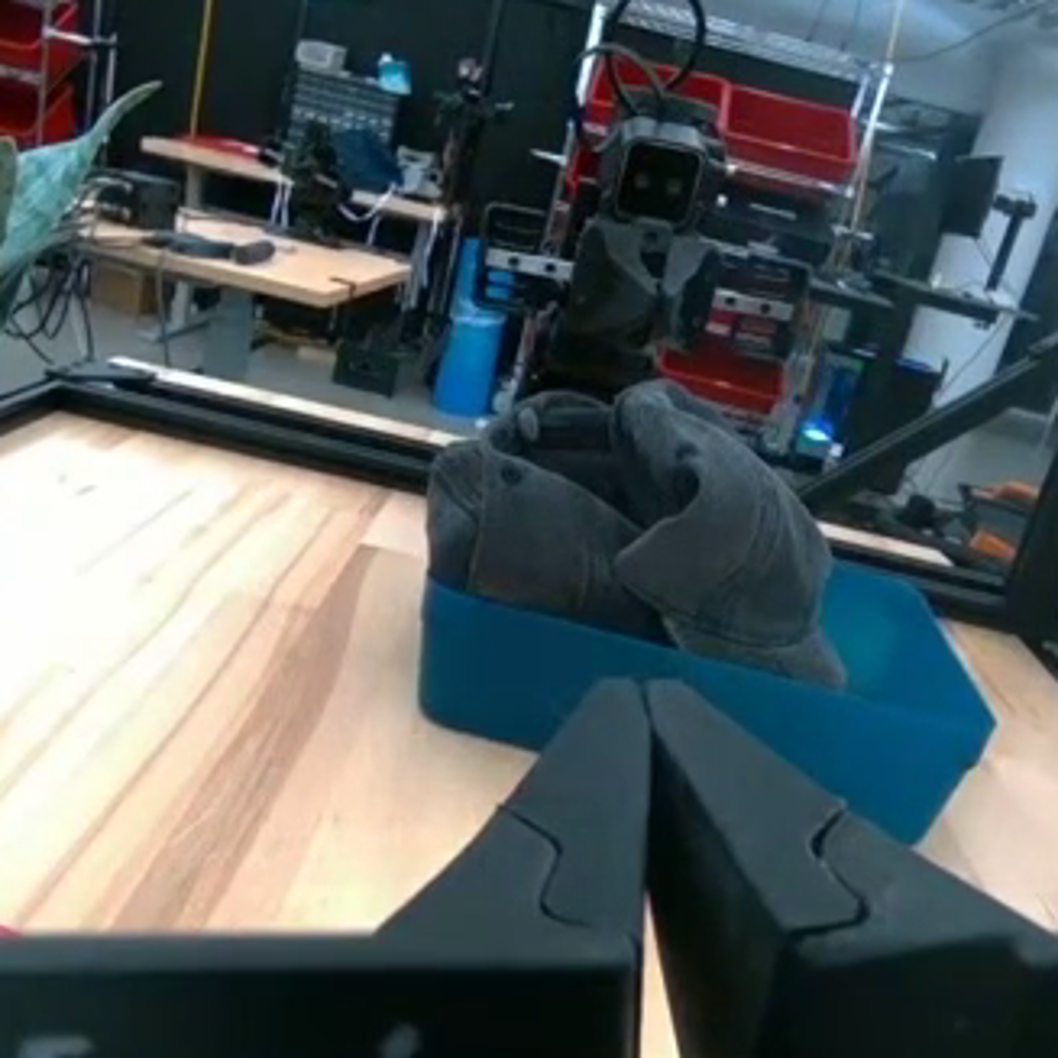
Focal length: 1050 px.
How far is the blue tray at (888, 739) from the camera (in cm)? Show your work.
Real size ≈ 24.6 cm
Edge pixels: (429, 591), (988, 730)
Size in the image = √((988 − 429)² + (730 − 591)²) = 576 px
Distance from the camera = focal length × real size ÷ size in the image = 1050 × 24.6 ÷ 576 = 44.8 cm
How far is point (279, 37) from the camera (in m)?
4.721
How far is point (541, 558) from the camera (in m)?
0.445
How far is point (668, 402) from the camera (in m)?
0.484
